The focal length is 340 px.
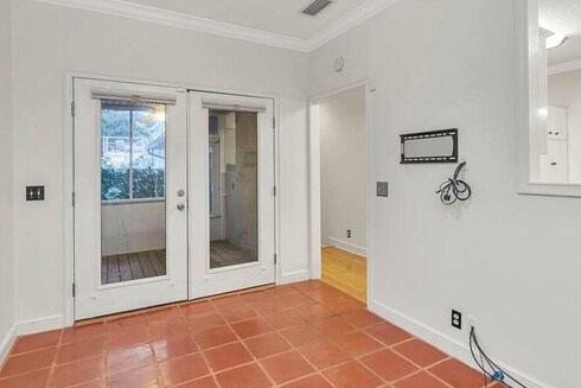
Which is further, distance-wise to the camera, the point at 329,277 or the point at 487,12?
the point at 329,277

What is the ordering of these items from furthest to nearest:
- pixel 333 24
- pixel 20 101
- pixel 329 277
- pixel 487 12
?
pixel 329 277 > pixel 333 24 > pixel 20 101 > pixel 487 12

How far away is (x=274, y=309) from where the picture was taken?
3.16 m

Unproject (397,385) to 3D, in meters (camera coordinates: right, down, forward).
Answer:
(0.64, 1.14, 2.05)

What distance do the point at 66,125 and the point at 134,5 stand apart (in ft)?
3.89

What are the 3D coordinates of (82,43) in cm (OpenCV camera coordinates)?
(-173, -125, 280)

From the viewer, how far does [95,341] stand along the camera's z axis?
2.59 meters

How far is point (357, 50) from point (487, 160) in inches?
64.4

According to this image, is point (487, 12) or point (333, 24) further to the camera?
point (333, 24)

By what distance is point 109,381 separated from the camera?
209 centimetres

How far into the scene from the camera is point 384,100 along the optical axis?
285cm

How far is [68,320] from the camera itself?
2818 mm

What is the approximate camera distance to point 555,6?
306 cm

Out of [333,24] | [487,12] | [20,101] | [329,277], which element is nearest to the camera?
[487,12]

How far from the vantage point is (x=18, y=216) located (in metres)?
2.62

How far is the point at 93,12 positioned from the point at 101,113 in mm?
833

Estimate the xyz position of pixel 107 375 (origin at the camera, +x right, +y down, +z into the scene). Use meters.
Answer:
(-1.15, 1.14, 2.16)

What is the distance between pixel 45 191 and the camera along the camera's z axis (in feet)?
8.87

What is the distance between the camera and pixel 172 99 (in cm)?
313

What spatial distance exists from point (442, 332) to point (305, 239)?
1.83 metres

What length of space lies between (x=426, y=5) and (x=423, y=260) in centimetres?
188

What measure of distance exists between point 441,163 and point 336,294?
1785mm

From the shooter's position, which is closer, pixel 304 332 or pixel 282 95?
pixel 304 332
